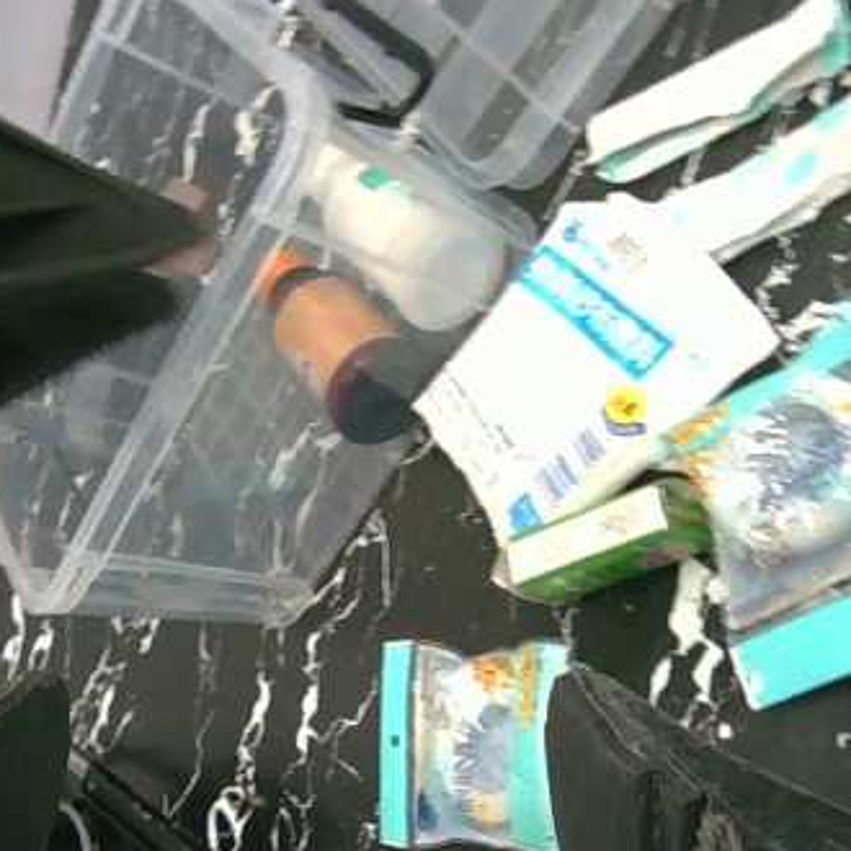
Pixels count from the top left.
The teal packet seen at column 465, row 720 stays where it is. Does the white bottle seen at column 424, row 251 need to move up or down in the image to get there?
Down
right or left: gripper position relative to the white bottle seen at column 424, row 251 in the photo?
Left
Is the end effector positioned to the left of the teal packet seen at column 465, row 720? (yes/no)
Yes
